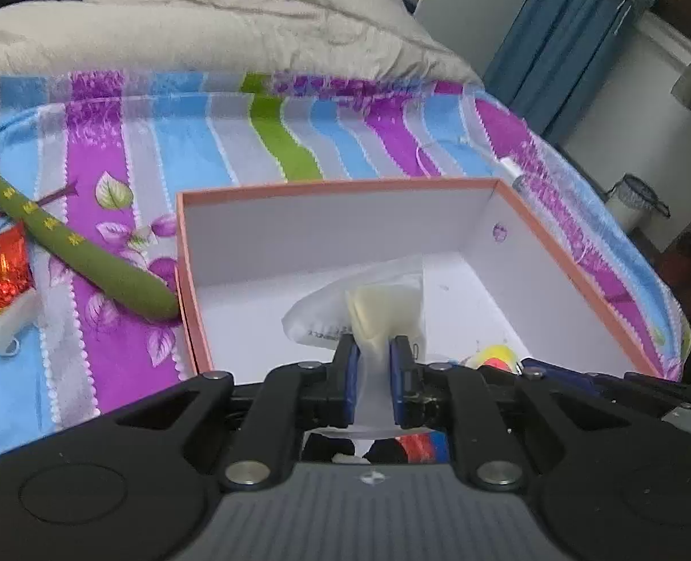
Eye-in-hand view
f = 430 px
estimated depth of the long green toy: 14 in
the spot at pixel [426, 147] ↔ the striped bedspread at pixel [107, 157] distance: 19 in
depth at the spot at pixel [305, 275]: 17 in
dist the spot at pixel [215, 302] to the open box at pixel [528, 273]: 13 in
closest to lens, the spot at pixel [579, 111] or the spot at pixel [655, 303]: the spot at pixel [655, 303]
